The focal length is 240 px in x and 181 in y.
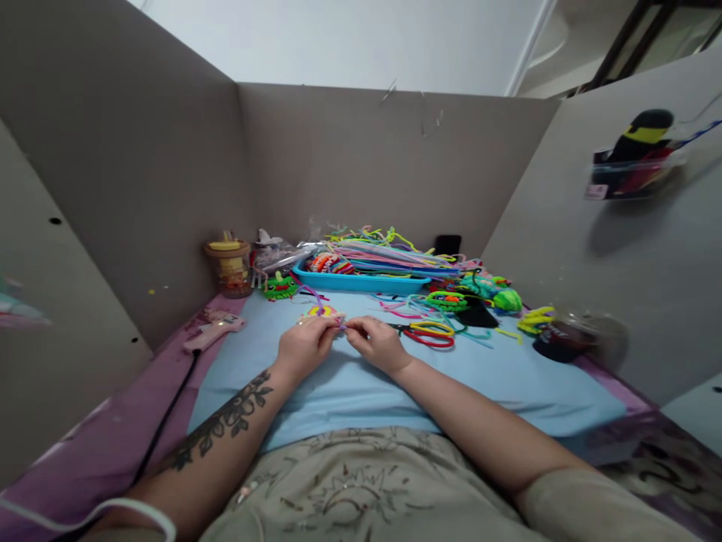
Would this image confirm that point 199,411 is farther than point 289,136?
No

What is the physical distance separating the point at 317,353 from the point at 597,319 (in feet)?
1.60

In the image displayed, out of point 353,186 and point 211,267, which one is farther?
point 353,186

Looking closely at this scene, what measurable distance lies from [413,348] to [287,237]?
59.0 cm

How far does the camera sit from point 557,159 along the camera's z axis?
599 millimetres

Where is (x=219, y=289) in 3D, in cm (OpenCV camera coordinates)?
(-34.4, 5.9, 54.8)

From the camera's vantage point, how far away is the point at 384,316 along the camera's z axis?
55.0cm

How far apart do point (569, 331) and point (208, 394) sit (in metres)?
0.60

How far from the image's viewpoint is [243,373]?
1.169 ft

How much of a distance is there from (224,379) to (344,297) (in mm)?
335

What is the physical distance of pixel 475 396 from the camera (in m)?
0.32

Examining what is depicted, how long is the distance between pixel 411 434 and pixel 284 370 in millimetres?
190

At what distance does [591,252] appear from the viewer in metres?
0.50

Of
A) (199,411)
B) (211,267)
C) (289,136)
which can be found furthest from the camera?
(289,136)

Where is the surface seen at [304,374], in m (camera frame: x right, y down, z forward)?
(-0.080, 0.193, 0.325)

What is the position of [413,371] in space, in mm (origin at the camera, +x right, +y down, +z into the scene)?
(73, 191, 343)

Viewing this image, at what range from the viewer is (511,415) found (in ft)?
1.01

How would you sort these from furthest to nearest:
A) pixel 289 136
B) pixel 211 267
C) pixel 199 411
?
pixel 289 136 → pixel 211 267 → pixel 199 411

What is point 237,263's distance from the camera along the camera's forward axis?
0.50 metres

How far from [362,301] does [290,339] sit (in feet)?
0.92

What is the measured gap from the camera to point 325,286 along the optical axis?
626 millimetres

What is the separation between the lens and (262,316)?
0.48 m
